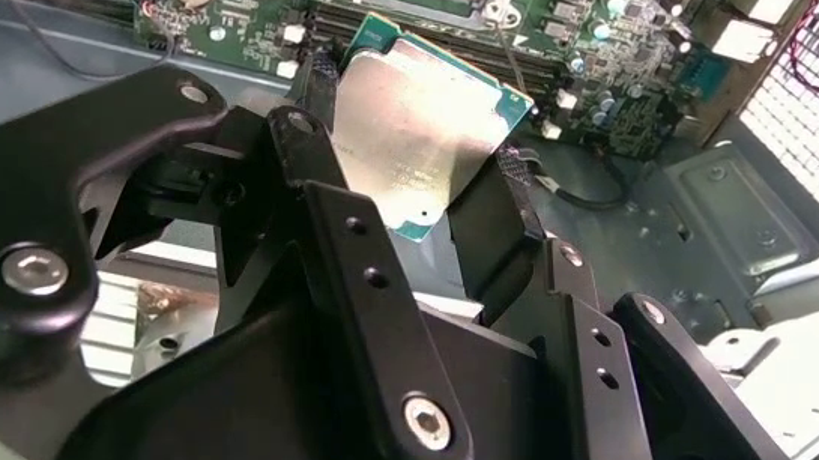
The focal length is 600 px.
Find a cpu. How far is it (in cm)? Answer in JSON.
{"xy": [420, 145], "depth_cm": 14.7}
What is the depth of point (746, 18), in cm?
27.6
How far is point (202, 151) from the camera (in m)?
0.101
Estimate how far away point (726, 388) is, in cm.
10.0
